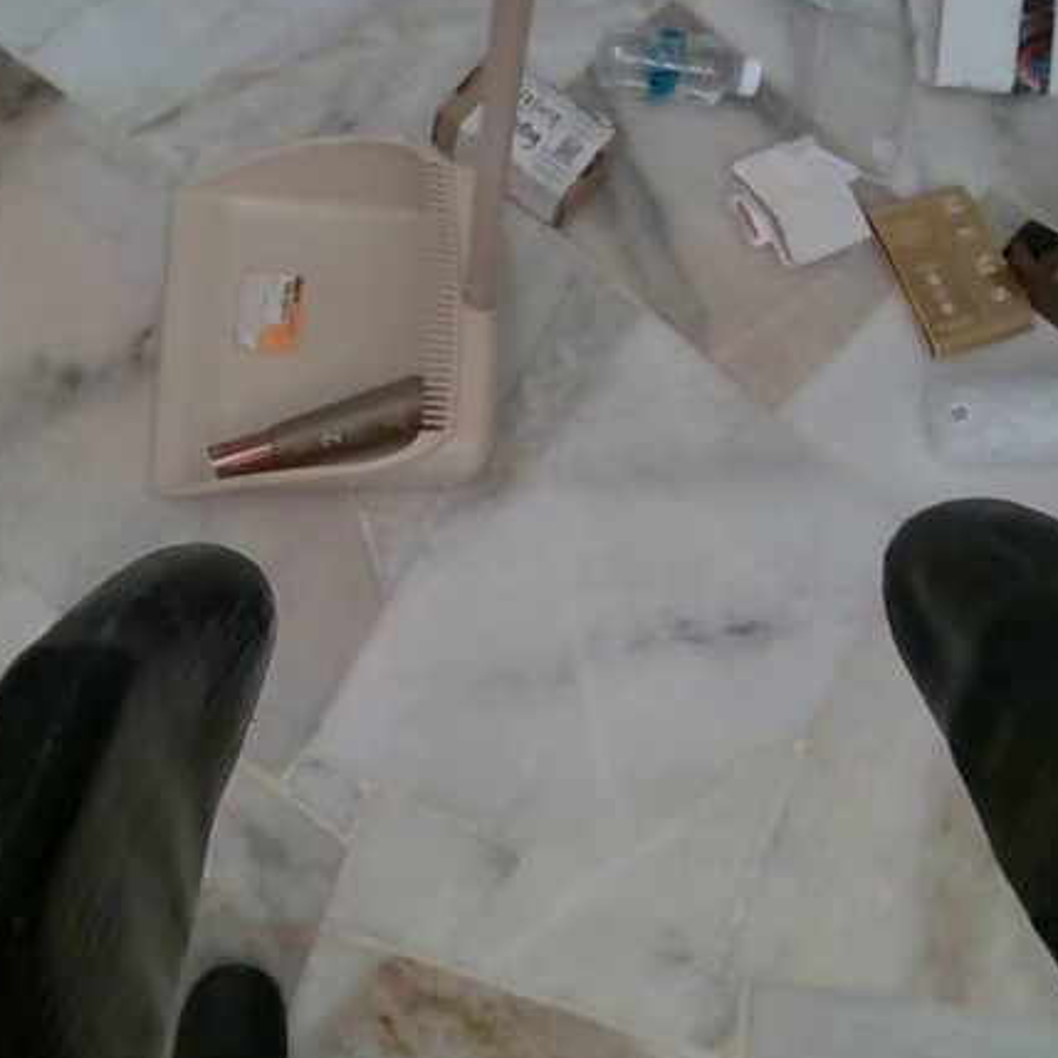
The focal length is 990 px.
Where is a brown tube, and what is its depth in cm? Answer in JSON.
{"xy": [379, 418], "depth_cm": 73.5}
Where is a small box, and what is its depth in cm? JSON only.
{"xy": [935, 238], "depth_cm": 86.2}
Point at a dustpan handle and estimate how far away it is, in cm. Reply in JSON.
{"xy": [490, 228], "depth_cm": 63.2}
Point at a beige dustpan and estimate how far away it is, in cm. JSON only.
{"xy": [330, 275], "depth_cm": 79.9}
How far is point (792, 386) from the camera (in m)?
0.823
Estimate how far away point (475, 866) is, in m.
0.712
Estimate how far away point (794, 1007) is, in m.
0.712
